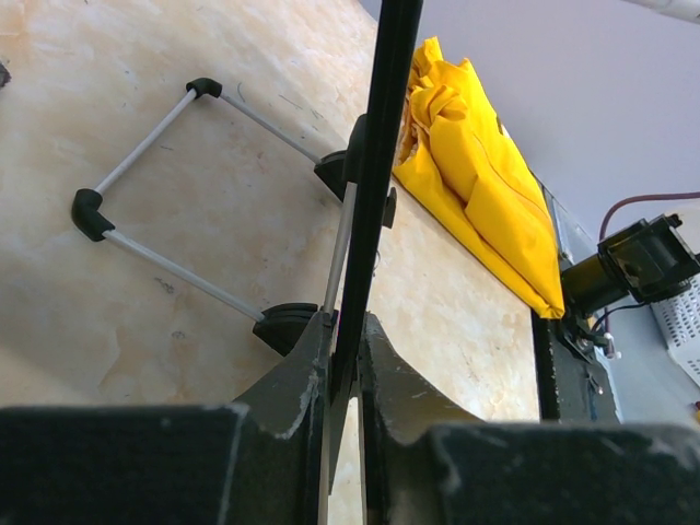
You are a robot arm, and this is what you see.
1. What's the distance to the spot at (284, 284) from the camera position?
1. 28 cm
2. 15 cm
1
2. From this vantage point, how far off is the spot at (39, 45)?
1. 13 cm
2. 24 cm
2
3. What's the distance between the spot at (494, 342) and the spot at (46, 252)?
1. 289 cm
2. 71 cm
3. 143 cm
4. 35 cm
4
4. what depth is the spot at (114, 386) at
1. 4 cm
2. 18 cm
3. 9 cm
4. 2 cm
2
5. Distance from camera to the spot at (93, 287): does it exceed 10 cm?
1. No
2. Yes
2
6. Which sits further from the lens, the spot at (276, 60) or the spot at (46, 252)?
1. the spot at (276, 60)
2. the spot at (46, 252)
1
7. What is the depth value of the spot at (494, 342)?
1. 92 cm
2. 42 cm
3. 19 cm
2
